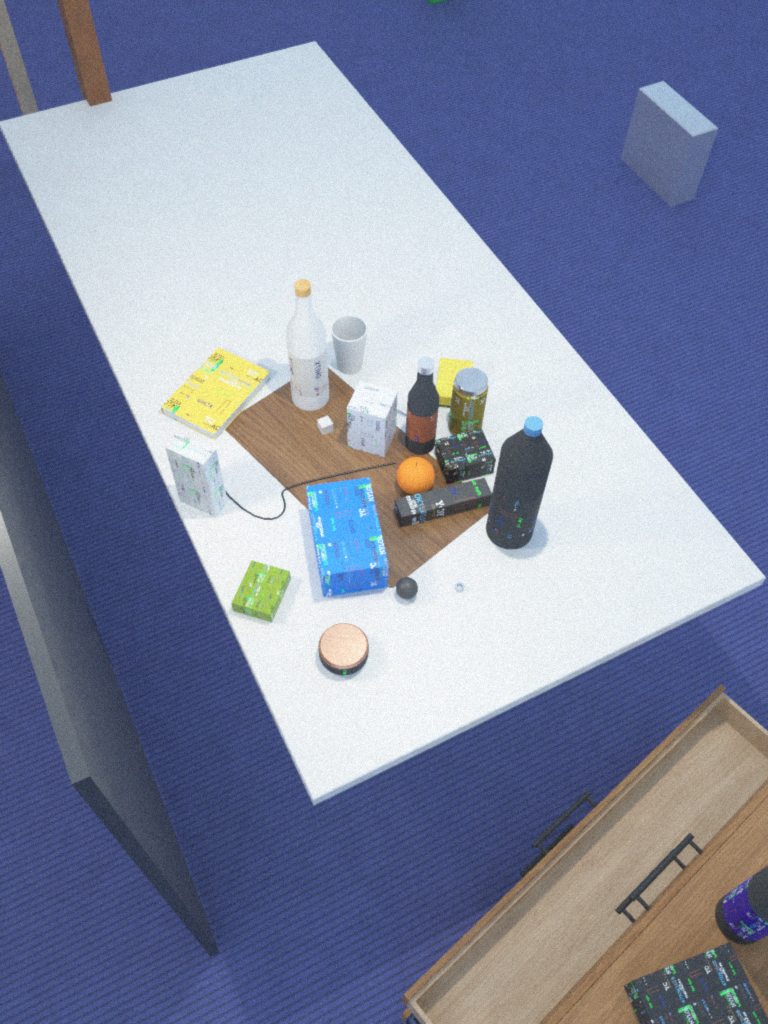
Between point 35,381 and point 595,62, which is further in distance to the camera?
point 595,62

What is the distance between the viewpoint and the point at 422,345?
201.4 centimetres

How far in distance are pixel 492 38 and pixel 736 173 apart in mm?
1190

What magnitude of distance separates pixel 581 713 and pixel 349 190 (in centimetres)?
137.9

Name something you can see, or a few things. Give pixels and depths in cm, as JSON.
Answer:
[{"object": "ball", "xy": [407, 588], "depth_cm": 163.6}]

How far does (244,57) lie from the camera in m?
3.731

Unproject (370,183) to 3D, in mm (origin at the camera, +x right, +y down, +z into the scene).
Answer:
(-33, -811, 2319)

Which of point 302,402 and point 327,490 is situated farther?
point 302,402

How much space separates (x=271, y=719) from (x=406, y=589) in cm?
71.8

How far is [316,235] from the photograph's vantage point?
2207 millimetres

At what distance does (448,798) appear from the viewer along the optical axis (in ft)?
6.858

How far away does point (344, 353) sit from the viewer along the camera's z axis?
6.239 feet

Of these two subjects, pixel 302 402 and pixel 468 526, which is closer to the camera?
pixel 468 526

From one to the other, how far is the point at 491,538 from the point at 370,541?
0.238 meters

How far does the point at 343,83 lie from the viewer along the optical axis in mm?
2559

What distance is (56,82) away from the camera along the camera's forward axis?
142.21 inches

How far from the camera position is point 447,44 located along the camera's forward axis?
3.809 m

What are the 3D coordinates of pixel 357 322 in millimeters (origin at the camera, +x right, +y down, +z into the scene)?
(-54, -386, 1914)
